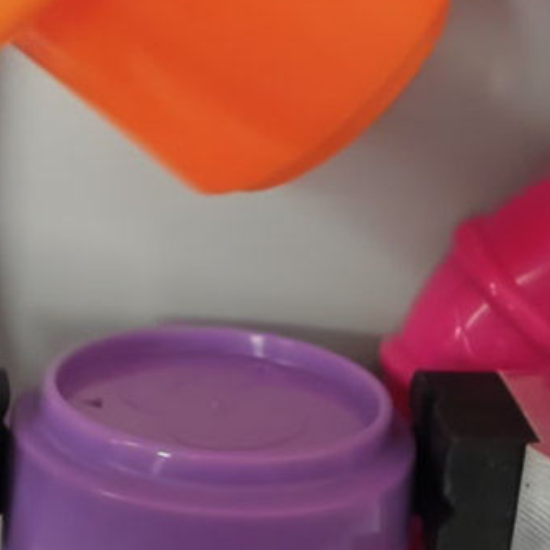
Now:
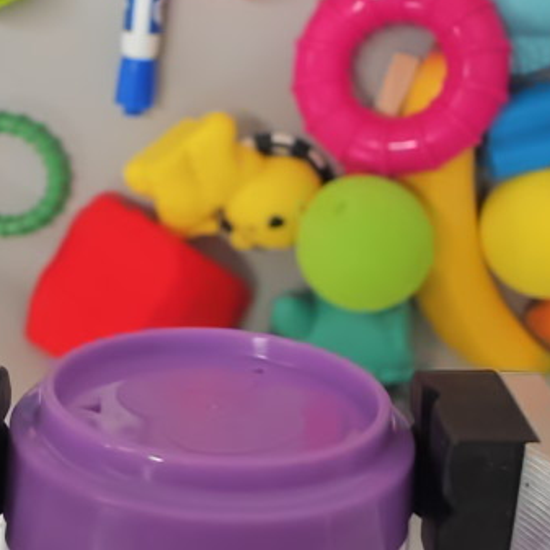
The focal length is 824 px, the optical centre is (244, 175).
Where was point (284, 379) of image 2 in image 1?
moved
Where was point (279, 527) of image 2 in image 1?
moved
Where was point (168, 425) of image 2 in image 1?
moved
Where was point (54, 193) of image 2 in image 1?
out of view
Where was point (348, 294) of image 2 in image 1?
out of view
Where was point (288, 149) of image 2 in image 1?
out of view
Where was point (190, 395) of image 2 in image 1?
moved
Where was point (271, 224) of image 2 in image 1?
out of view
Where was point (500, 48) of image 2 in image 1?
out of view
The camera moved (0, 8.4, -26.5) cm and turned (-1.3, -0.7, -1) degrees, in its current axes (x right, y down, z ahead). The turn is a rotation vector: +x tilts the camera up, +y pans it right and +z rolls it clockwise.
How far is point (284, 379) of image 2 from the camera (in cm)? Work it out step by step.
In image 1: it moved, so can't triangulate
Depth ~ 12.6 cm
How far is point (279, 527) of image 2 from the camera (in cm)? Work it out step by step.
In image 1: it moved, so can't triangulate
Depth ~ 9.1 cm
